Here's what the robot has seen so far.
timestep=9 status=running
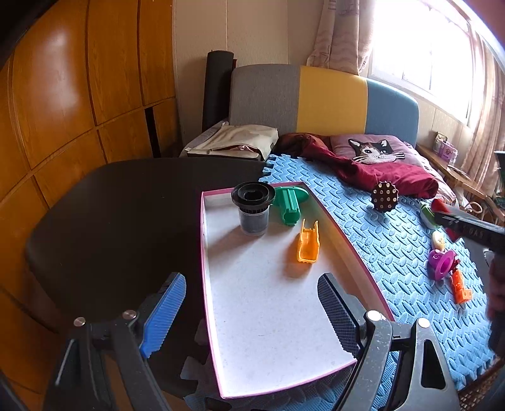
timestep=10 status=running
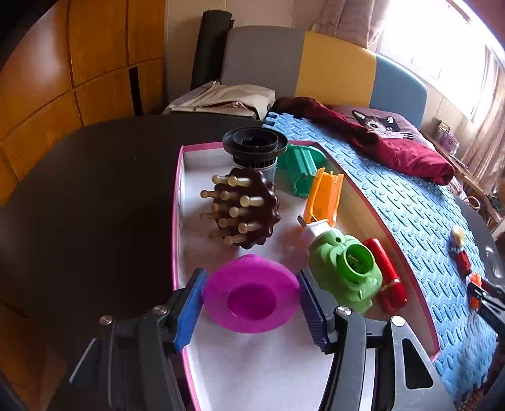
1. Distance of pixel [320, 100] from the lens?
75.2 cm, roughly.
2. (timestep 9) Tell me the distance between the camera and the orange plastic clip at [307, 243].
The camera is 25.2 cm from the orange plastic clip at [307, 243].
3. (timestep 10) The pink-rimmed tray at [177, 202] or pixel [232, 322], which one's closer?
Closer: pixel [232, 322]
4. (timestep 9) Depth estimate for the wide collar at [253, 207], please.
Roughly 24.4 cm from the viewpoint.
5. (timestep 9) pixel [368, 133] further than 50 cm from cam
yes
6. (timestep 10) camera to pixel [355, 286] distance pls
Close to 11.0 cm.
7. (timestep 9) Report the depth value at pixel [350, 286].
Around 21.3 cm.
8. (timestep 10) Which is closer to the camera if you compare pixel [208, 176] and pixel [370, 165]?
Pixel [208, 176] sits closer.
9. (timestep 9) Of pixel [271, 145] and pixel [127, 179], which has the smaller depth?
Pixel [127, 179].
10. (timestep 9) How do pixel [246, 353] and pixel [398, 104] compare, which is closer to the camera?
Pretty sure it's pixel [246, 353].
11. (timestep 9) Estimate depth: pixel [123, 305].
Its depth is about 20.5 cm.
